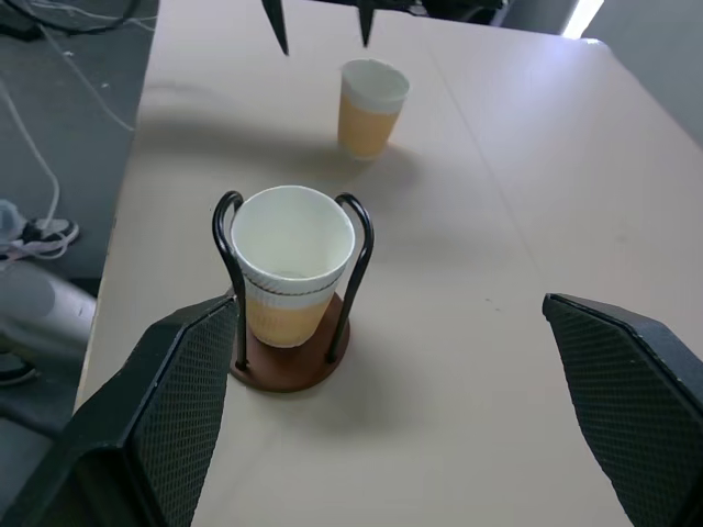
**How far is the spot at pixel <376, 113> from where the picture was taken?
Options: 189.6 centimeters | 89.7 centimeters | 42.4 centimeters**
42.4 centimeters

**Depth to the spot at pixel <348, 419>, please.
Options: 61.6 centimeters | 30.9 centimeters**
30.9 centimeters

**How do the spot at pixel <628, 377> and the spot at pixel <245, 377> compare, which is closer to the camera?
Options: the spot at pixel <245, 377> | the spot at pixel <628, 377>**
the spot at pixel <628, 377>

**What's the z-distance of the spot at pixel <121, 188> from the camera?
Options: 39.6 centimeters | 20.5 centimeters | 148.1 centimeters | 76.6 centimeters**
39.6 centimeters

